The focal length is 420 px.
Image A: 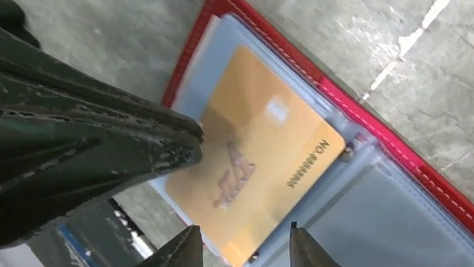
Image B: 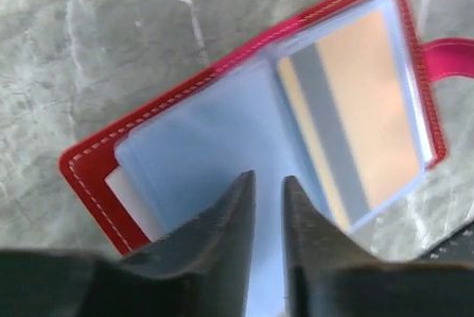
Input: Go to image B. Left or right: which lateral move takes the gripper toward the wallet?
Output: right
